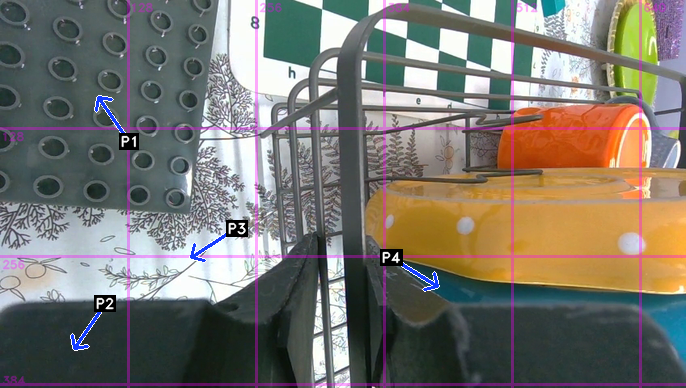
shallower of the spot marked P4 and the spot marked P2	The spot marked P2
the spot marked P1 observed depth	0.148 metres
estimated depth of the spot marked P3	0.186 metres
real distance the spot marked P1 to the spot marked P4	0.161 metres
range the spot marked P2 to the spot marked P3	0.166 metres
